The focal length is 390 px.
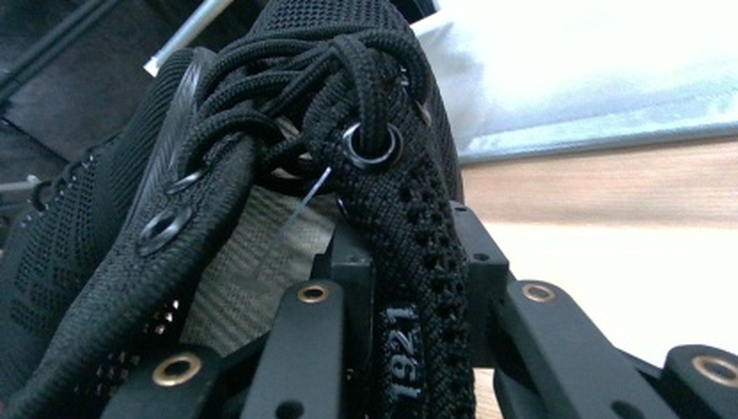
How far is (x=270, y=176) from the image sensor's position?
0.324ft

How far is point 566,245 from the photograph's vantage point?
8.34 inches

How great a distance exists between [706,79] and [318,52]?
0.239 metres

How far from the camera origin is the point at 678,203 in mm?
188

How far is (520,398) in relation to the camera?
64 millimetres

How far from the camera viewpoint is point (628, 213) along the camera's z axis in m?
0.200

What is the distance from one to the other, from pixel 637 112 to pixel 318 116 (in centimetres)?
22.9

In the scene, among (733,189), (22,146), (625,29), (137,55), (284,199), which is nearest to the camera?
(284,199)

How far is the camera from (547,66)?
31.0 cm

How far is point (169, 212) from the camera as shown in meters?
0.077

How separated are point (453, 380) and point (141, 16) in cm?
145.3

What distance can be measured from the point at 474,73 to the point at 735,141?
22.4cm

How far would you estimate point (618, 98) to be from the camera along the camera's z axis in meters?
0.246

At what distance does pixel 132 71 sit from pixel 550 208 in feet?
4.350

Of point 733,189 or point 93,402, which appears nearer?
point 93,402

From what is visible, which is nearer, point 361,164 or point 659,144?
point 361,164

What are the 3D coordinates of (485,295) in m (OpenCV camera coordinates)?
(0.024, 0.018, 0.080)

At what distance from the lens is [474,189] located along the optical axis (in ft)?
0.928

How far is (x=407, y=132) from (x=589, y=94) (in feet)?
0.784

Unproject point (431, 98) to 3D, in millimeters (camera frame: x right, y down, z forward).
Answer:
(17, -30, 105)

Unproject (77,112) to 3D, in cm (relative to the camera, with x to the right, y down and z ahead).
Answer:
(-83.8, -27.8, 109.7)

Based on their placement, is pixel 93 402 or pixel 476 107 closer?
pixel 93 402

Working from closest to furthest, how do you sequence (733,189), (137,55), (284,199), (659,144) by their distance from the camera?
(284,199) → (733,189) → (659,144) → (137,55)
